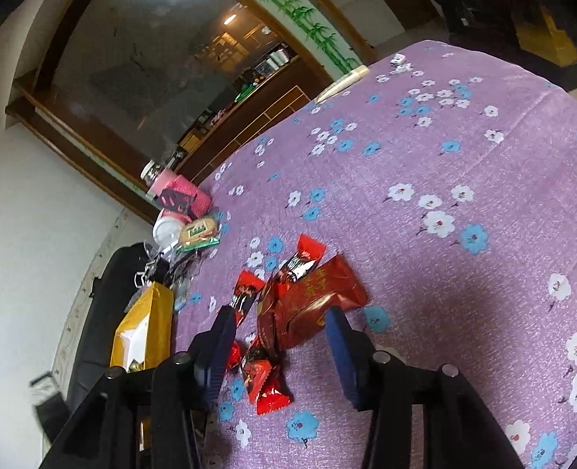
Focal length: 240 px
- Please verify whether the lens is less than 200 cm from pixel [228, 53].
Options: Yes | No
- Yes
- Camera distance of pixel [148, 367]?
Options: 24 cm | 35 cm | 12 cm | 17 cm
- 24 cm
- How far do you reckon pixel [148, 367] is from pixel [198, 121]?
Options: 284 cm | 134 cm
- 134 cm
- Range to pixel [333, 332]?
Options: 7 cm | 5 cm | 14 cm | 10 cm
- 10 cm
- Estimate the distance from the camera to pixel [266, 263].
Options: 27 cm | 13 cm
- 27 cm
- Pixel [198, 121] is how far from the camera?
Options: 584 cm | 123 cm | 268 cm
- 123 cm
- Pixel [119, 347] and pixel [337, 61]: which one is nearer to the camera?
Options: pixel [337, 61] | pixel [119, 347]
- pixel [119, 347]
